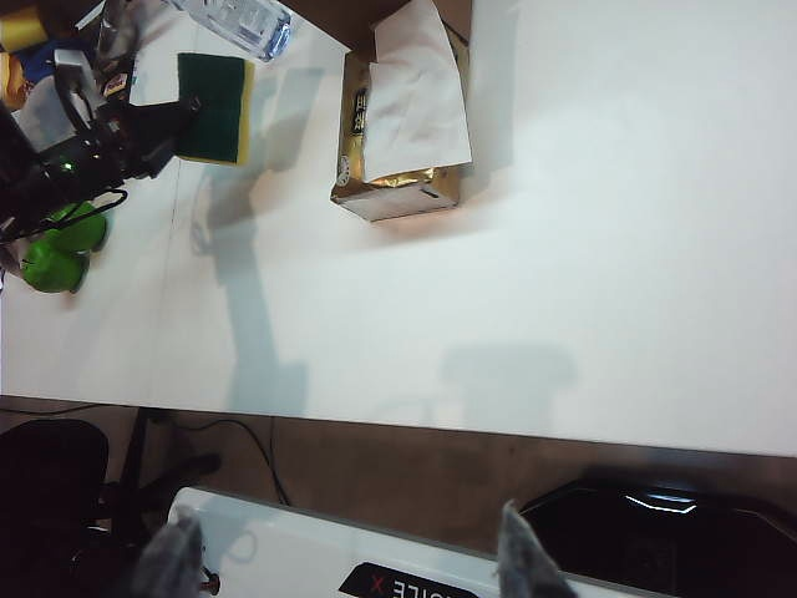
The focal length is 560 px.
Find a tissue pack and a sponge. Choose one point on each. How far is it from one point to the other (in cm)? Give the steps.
Tissue pack: pixel (402, 193), depth ≈ 44.4 cm
Sponge: pixel (217, 80), depth ≈ 55.3 cm
Difference in the image plane ≈ 22.2 cm
Depth difference = 55.3 - 44.4 = 10.9 cm
Total distance = √(difference in the image plane² + depth difference²) = √(22.2² + 10.9²) = 24.7 cm
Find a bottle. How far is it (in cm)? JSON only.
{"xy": [255, 25], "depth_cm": 62.7}
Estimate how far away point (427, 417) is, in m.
0.44
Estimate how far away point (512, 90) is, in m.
0.45
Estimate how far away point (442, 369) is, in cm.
44.0
